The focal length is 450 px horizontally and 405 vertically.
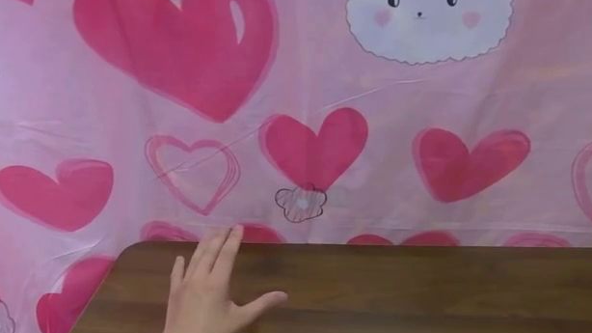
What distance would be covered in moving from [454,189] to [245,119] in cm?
32.3

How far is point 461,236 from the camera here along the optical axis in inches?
27.86

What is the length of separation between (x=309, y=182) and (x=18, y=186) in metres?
0.401

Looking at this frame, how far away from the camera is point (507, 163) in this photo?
0.618 metres

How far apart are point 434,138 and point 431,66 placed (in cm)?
10.7

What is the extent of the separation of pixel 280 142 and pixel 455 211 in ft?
0.957

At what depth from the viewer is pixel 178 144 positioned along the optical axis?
690 millimetres

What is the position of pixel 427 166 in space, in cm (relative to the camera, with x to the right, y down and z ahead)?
(18.5, 0.1, 63.2)

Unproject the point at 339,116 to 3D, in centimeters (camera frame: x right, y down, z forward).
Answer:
(6.0, -7.4, 62.2)

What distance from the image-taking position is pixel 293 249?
0.757m

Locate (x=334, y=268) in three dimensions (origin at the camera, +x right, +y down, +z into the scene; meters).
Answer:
(0.062, 0.183, 0.705)

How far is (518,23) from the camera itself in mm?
501

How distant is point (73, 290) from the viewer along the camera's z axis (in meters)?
0.734

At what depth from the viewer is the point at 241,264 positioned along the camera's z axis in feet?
2.421

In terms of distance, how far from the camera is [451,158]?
61.9 cm

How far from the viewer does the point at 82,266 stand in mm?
737
